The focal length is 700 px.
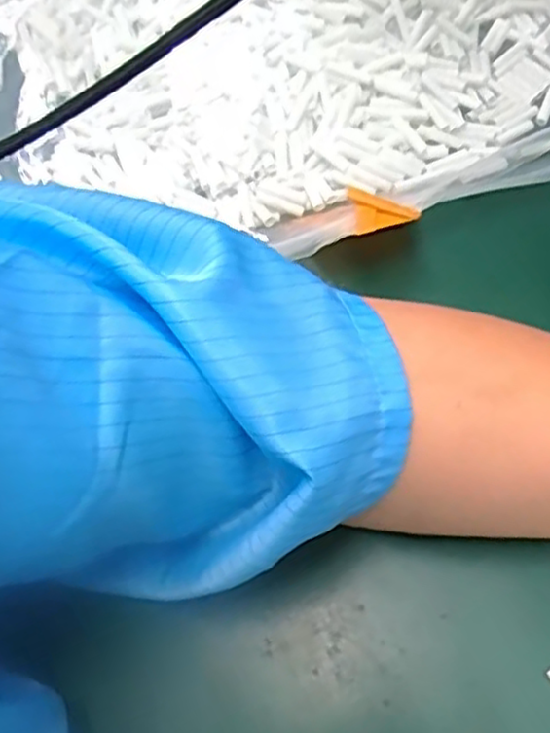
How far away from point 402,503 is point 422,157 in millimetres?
182

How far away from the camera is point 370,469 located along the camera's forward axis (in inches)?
8.05

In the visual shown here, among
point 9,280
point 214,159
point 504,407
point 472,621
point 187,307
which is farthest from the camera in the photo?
point 214,159

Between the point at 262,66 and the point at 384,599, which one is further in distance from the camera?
the point at 262,66

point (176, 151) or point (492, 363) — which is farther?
point (176, 151)

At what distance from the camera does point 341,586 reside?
246 millimetres

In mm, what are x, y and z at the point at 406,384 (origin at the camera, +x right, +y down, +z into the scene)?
(39, 6, 208)

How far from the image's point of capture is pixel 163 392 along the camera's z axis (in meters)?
0.18

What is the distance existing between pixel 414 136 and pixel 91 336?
0.716ft

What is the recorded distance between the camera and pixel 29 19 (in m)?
0.39

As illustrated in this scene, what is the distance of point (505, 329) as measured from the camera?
8.84 inches

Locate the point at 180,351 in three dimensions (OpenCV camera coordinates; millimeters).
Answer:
(-24, -4, 185)

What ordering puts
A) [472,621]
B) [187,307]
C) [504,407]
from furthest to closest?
[472,621], [504,407], [187,307]

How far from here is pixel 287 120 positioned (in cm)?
33.3

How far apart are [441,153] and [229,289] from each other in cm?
18.7

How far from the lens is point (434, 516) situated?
0.752 feet

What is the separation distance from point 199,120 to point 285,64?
0.171 ft

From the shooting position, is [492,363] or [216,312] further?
[492,363]

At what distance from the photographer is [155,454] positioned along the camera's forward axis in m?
0.19

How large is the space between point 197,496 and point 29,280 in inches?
3.08

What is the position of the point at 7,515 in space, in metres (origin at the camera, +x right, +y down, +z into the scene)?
(-0.059, 0.033, 0.160)

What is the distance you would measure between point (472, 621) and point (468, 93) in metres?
0.25

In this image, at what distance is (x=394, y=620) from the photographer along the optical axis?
0.793ft
